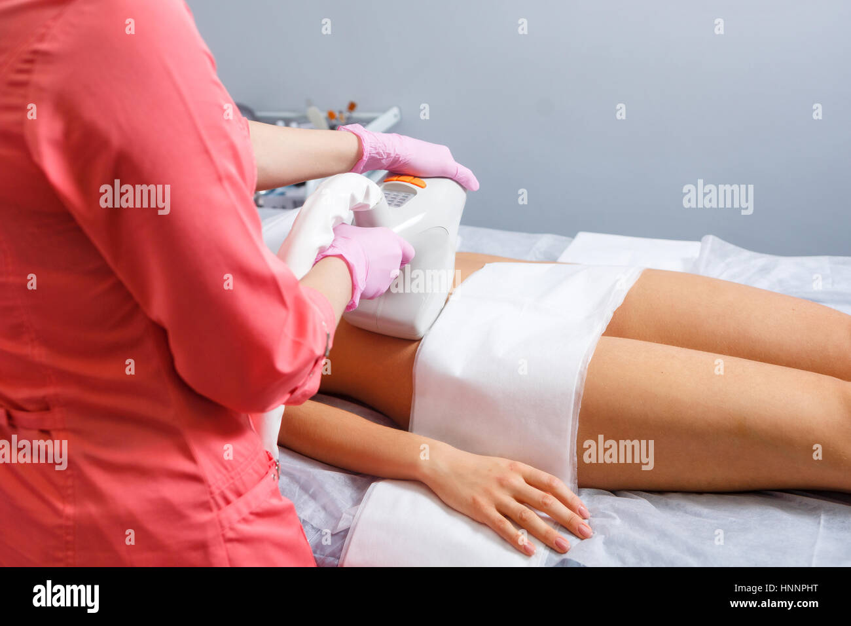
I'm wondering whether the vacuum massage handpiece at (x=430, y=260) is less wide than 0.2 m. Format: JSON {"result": true}
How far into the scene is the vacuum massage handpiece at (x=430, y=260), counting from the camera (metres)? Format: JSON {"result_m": 1.2}
